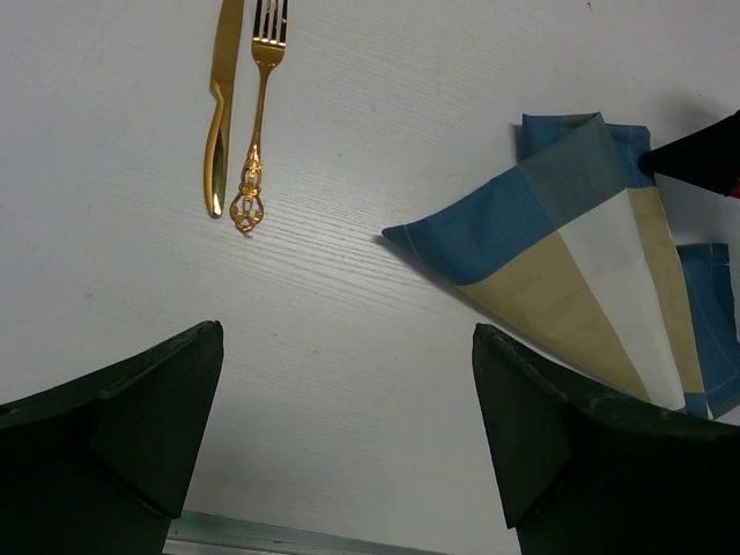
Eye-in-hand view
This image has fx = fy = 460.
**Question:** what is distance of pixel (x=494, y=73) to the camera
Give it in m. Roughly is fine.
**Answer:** It's roughly 0.42 m from the lens.

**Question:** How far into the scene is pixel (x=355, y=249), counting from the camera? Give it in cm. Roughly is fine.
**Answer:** It's roughly 37 cm from the lens.

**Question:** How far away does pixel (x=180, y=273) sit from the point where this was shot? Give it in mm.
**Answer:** 341 mm, roughly.

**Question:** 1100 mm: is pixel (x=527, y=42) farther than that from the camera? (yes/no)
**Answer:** No

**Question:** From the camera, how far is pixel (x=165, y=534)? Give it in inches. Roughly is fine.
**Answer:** Its depth is about 4 in.

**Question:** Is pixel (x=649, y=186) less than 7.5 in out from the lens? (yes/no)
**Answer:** No

